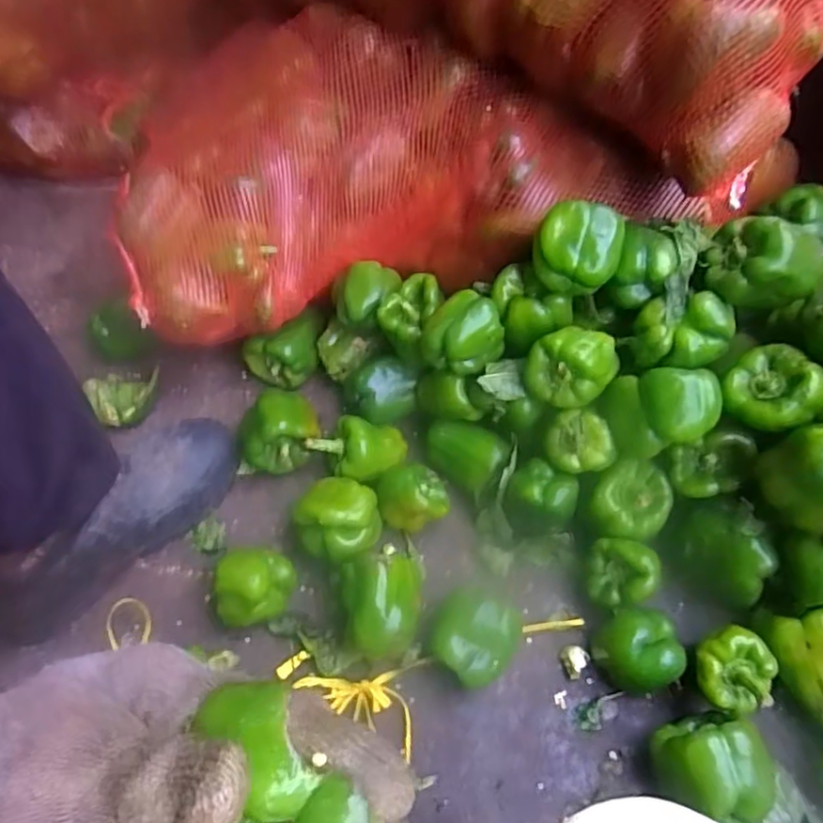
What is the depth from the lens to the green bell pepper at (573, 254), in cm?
54.5
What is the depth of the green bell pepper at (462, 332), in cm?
60.8
